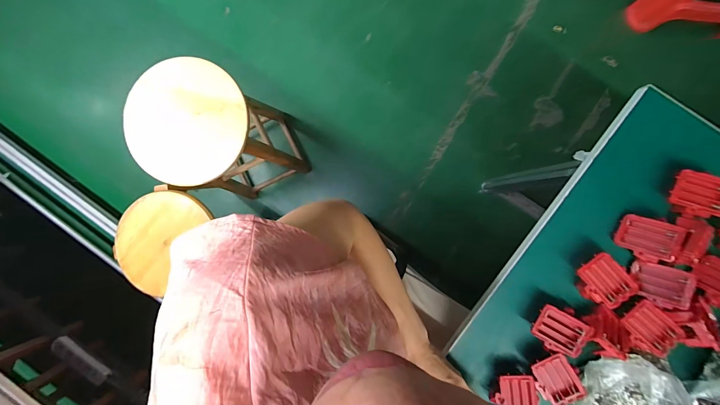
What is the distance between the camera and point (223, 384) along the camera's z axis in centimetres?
16.2

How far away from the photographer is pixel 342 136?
4.084 feet

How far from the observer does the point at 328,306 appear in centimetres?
23.2

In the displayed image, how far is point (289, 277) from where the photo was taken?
200 mm

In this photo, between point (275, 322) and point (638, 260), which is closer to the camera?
point (275, 322)

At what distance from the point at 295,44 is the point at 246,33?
0.194 meters

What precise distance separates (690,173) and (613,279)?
0.550 feet

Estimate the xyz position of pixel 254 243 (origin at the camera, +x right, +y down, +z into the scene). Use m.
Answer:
(-0.074, 0.028, 0.219)

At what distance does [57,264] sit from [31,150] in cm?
48.2

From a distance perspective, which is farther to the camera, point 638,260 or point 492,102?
point 492,102

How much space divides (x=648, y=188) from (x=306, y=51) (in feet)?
3.878

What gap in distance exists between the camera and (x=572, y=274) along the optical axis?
1.491ft

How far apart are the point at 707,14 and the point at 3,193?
9.516ft

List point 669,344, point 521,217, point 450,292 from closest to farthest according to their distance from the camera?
1. point 669,344
2. point 521,217
3. point 450,292

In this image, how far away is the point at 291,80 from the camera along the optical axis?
1.263 meters

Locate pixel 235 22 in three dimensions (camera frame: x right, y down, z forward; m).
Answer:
(-0.493, -0.711, 1.240)

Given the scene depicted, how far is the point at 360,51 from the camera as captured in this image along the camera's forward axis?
122.5 cm

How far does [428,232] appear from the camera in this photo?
1192mm

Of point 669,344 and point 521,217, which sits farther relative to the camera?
point 521,217

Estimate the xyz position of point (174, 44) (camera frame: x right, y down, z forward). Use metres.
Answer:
(-0.732, -0.624, 1.238)

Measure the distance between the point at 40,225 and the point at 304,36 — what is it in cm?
124.3

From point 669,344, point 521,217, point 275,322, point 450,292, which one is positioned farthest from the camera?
point 450,292

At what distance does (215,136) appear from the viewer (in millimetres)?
713
